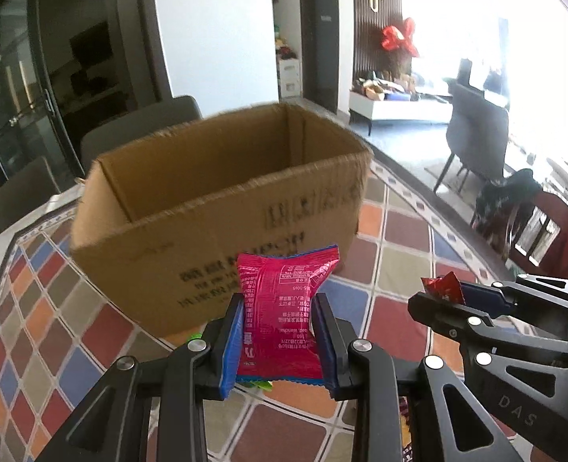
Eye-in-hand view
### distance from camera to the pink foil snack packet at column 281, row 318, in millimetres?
109

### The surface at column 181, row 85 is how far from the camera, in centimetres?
102.3

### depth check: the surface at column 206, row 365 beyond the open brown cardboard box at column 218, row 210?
No.

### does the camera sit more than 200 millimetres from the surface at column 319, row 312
No.

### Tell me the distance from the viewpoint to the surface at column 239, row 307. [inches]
4.4

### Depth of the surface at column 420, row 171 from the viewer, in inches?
68.6

